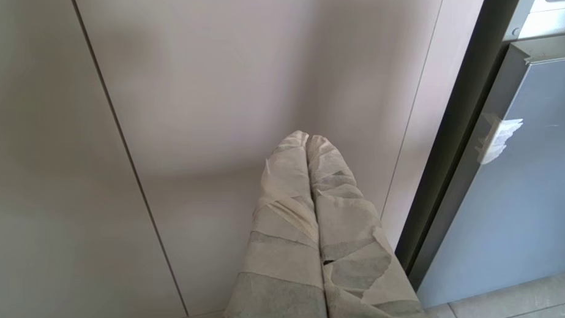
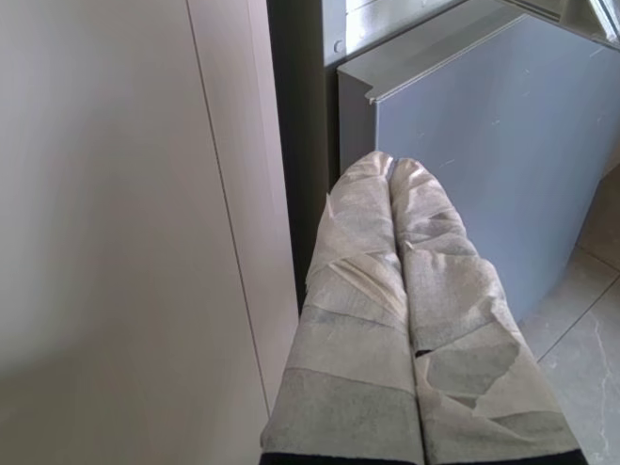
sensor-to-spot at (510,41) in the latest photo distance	0.573 m.
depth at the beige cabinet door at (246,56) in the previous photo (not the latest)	0.514 m.
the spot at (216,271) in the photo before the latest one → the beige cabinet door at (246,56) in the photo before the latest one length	0.506 m.
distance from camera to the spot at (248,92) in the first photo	0.552 m.
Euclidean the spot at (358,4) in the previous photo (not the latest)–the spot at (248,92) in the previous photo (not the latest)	0.180 m.
